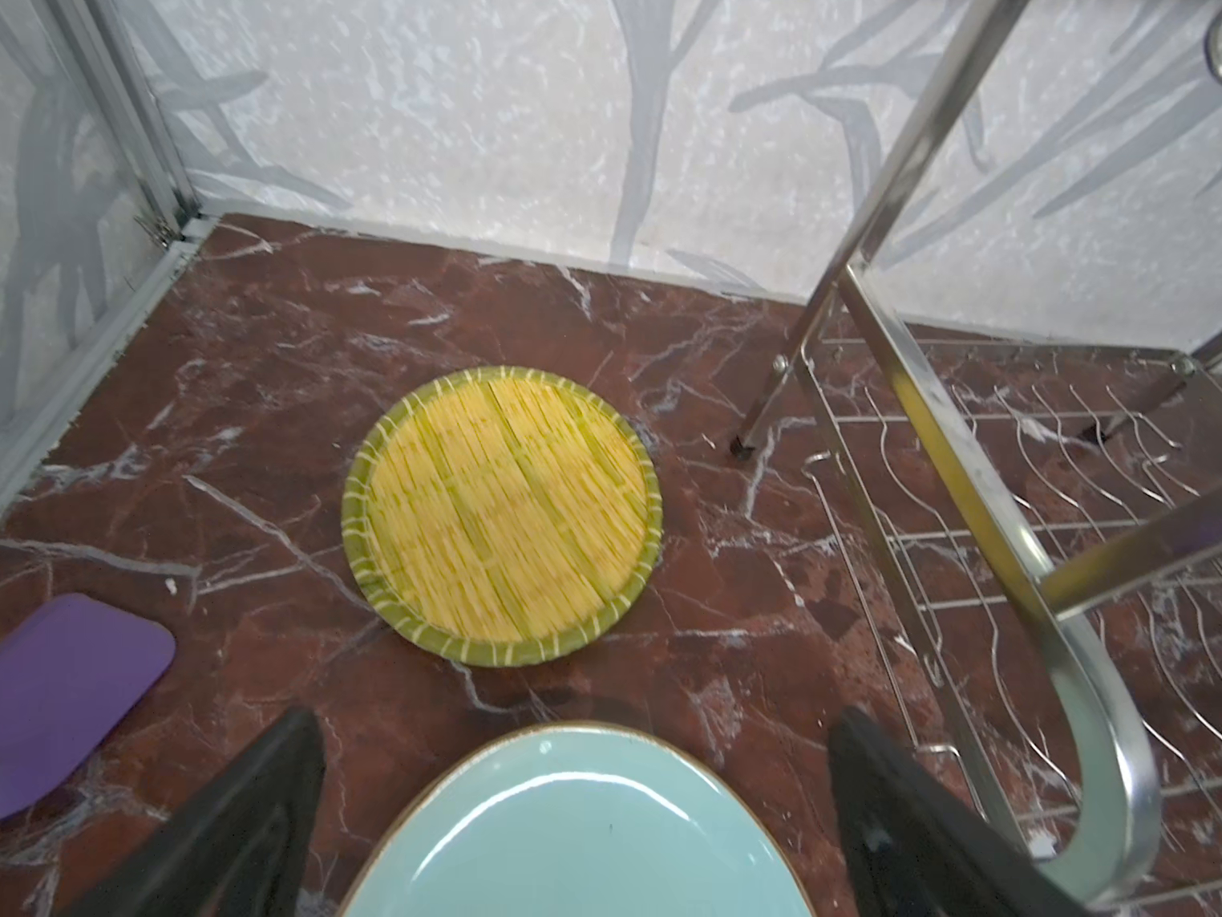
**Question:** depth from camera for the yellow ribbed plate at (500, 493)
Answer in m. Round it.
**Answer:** About 0.32 metres.

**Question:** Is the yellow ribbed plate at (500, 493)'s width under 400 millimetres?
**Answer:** yes

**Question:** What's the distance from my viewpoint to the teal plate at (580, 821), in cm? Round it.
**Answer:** Maybe 24 centimetres.

